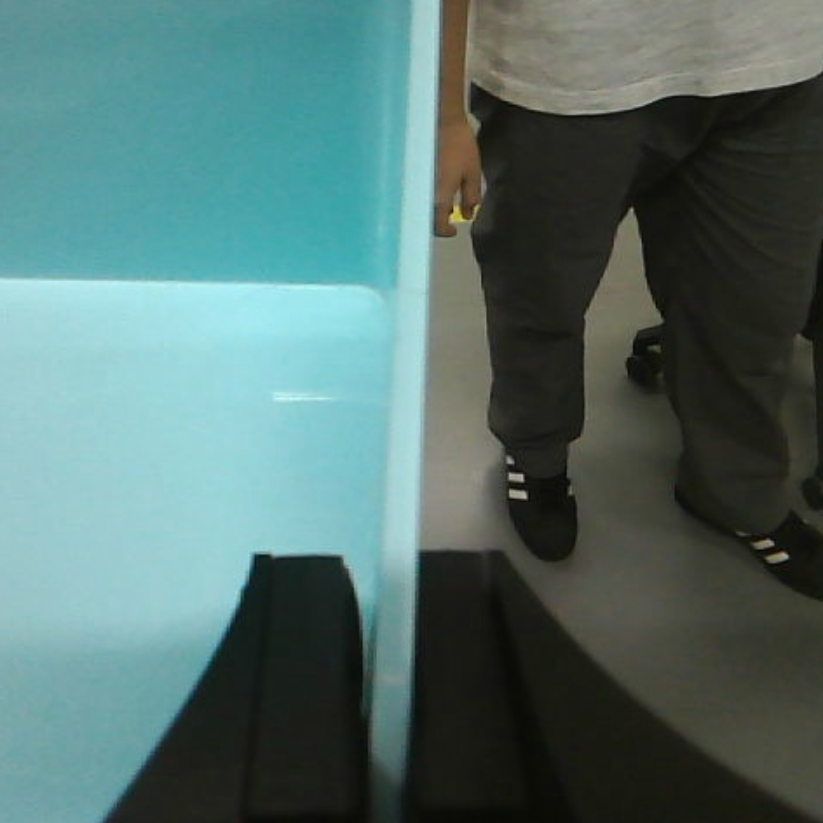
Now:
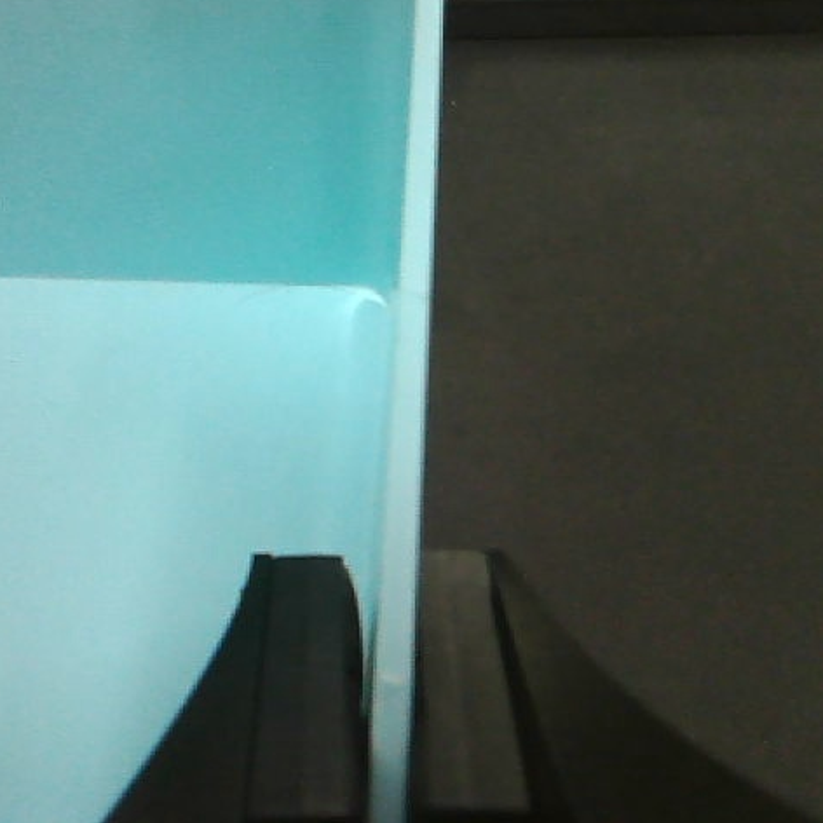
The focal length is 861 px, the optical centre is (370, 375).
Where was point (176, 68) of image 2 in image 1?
[174, 15]
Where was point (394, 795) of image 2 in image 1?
on the gripper
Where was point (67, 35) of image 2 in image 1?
out of view
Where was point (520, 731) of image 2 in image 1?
on the gripper
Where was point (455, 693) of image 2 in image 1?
on the gripper
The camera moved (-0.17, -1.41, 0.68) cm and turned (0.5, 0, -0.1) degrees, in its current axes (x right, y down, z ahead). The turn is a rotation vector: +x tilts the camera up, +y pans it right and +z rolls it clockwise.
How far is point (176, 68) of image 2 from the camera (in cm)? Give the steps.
Same point in image 1: (174, 15)
Lens distortion: small
Corrected for the turn = (174, 15) rotated by (-0.5, 0, 0.1) degrees = (175, 23)
Disparity in y = 23 - 68 = -45 px
Pixels from centre = 23 - 375 = -352 px
Depth = (focal length × move down - pixels from centre × move ahead) / disparity = (861 × (-1.41) - (-352) × 0.68) / (-45) = (-1214.01 - (-239.36)) / (-45) = -974.65 / (-45) = 21.7 cm
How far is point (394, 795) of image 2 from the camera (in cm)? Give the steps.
Same point in image 1: it moves with the camera, so can't triangulate
Depth ≈ 7.2 cm
